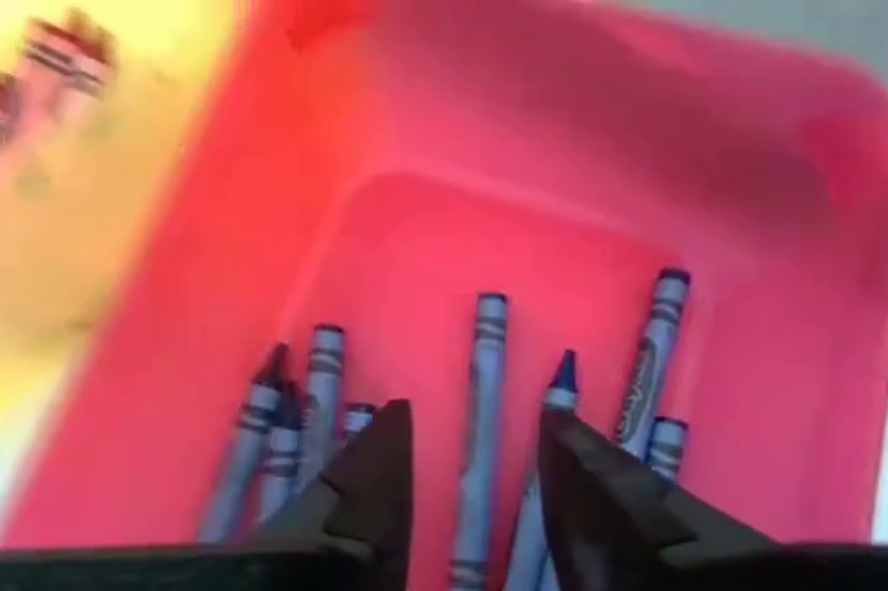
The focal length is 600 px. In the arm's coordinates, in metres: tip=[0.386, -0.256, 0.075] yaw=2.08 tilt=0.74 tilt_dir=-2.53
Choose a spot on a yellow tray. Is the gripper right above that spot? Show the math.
Yellow tray: at (52, 241)
Spot straight below the gripper: (481, 467)
Gap right in the image ≈ -0.118 m
Gap up in the image ≈ 0.062 m
Image right, in the arm's axes = (cos(yaw), sin(yaw)) = (cos(2.08), sin(2.08)) = (-0.487, 0.873)
Image up, in the arm's axes = (-sin(yaw), cos(yaw)) = (-0.873, -0.487)
Move = gap right * image right + gap up * image up = -0.118 * (-0.487, 0.873) + 0.062 * (-0.873, -0.487) = (0.003, -0.133) m
Goal = tip + move = (0.386, -0.256) + (0.003, -0.133) = (0.389, -0.389) m
Length of the move = sqrt(0.003^2 + (-0.133)^2) = 0.133 m
Lined up (within 0.02 m)? 0.133 >= 0.02, so no
